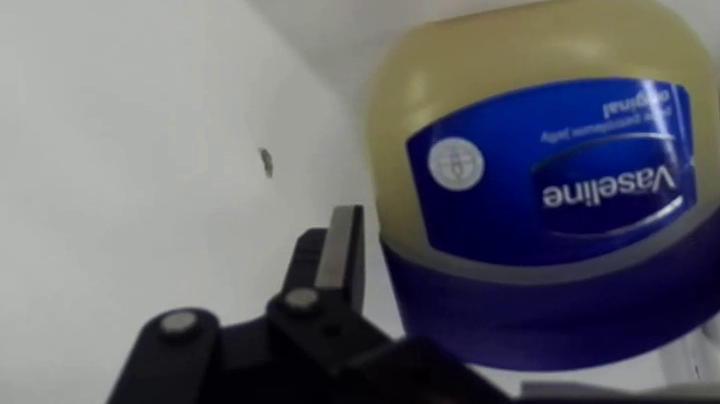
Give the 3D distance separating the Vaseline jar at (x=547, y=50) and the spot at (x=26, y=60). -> ~130 mm
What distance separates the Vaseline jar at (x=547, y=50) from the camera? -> I'd estimate 122 mm.
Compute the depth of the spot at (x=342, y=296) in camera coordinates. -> 122 mm.
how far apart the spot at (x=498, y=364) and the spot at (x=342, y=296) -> Approximately 39 mm.
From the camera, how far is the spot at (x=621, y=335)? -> 131 mm from the camera.
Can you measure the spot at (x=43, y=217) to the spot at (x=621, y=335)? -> They're about 147 mm apart.
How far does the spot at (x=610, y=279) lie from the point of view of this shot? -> Approximately 128 mm.
